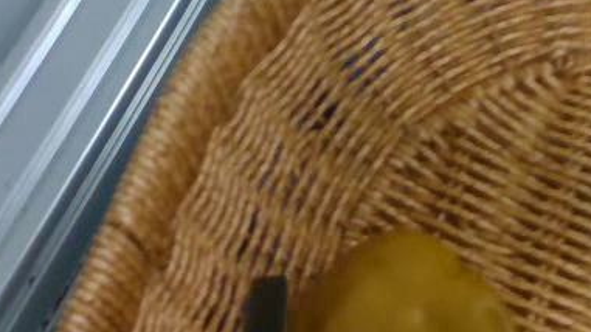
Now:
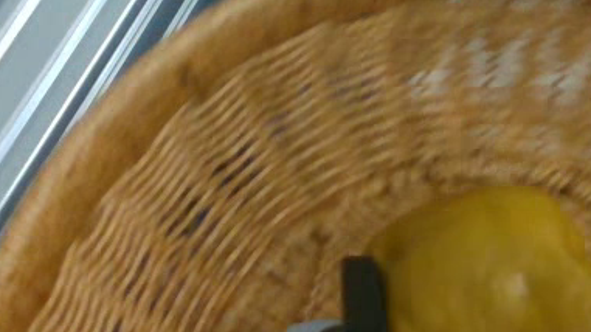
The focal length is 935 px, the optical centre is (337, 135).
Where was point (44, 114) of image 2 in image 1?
[144, 30]
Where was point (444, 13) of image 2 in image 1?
out of view
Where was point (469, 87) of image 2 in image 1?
out of view
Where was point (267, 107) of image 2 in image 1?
out of view
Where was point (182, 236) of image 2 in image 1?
[312, 130]
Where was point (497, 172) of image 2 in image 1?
out of view
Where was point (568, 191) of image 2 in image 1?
out of view
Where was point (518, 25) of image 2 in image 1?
out of view
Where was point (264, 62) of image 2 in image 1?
out of view
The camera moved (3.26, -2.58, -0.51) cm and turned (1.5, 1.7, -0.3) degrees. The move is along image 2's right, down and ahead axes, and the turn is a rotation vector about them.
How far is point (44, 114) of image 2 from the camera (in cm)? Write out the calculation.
Same point in image 1: (144, 30)
Lens distortion: small
With the camera's turn undone = (144, 30) rotated by (-1.5, -1.7, 0.3) degrees = (116, 53)
Shift in x = 116 - 44 = 72 px
Pixels from centre = 116 - 337 = -221 px
Depth = (focal length * move right - pixels from centre * move ahead) / shift = (935 * 3.26 - (-221) * (-0.51)) / 72 = (3048.1 - 112.71) / 72 = 2935.39 / 72 = 40.8 cm
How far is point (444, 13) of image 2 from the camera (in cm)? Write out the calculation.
Same point in image 1: out of view, so can't triangulate
Depth by eye ≈ 29.1 cm
